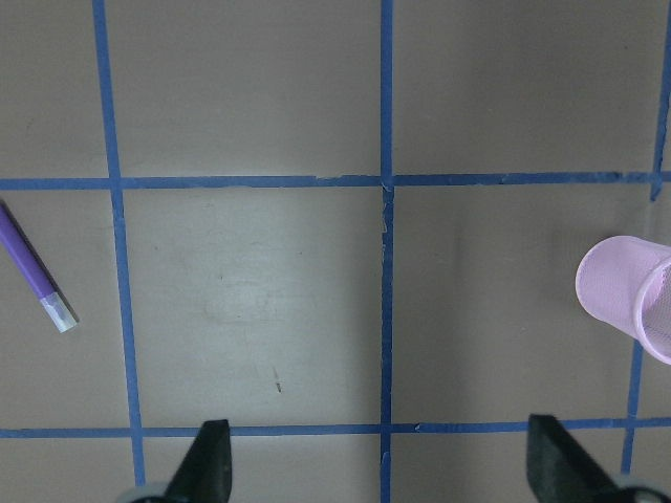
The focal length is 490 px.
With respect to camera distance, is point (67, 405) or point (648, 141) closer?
point (648, 141)

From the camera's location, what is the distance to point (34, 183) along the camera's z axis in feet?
1.41

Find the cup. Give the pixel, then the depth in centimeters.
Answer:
(626, 297), 36.8 centimeters

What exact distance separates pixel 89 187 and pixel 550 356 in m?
0.45

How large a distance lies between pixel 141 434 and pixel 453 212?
1.201 feet

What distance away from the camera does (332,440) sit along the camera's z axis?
476mm

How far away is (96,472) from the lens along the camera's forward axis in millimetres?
478

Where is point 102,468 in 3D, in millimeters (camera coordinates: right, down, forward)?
(-233, 213, 478)

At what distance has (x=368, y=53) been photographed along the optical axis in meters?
0.41

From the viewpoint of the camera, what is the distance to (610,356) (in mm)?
464

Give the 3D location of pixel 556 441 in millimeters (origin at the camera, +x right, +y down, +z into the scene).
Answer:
(57, 49, 127)

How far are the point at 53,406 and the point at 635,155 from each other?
0.59 metres

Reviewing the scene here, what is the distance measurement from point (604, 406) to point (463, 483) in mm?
157

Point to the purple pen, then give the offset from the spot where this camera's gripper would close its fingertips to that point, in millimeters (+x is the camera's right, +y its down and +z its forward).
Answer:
[35,268], offset (-283, -44, 273)

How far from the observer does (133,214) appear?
0.44m

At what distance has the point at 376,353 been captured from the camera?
18.14 inches

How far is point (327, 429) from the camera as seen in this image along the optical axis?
47.4 centimetres

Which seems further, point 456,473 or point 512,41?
point 456,473

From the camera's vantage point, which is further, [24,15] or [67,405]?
[67,405]
